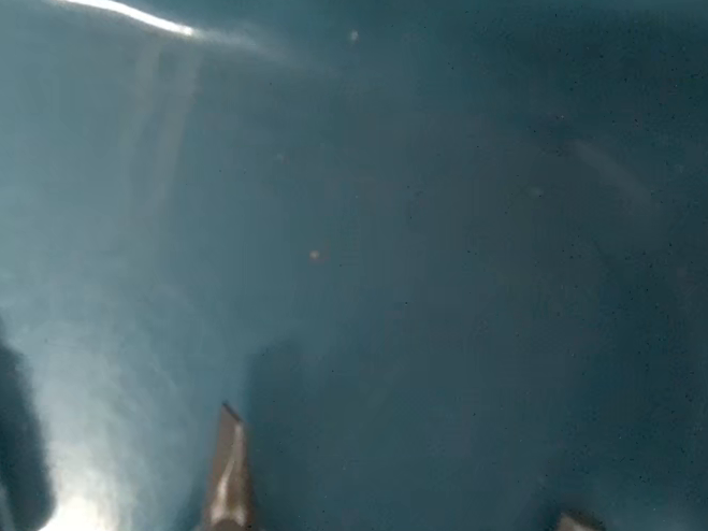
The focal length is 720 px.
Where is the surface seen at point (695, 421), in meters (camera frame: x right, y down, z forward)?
(0.040, 0.017, 0.098)

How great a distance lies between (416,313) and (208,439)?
31 mm

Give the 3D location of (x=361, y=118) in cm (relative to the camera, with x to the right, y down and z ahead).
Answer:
(0.0, -1.6, 8.6)

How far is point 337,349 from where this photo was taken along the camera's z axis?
93mm

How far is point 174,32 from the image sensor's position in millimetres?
82

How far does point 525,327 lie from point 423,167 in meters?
0.022

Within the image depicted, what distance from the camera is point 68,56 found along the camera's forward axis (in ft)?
0.269

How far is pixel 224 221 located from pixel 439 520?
4.6cm

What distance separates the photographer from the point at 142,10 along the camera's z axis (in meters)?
0.081

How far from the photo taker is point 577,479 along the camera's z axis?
0.324ft

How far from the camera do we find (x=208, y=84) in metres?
0.084

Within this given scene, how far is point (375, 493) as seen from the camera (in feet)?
0.320

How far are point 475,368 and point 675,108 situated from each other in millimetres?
36

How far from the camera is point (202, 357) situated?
3.61 inches

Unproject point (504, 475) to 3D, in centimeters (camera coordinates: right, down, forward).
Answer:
(1.8, 2.4, 9.8)

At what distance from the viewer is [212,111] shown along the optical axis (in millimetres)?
84

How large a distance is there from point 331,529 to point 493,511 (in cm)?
2.1
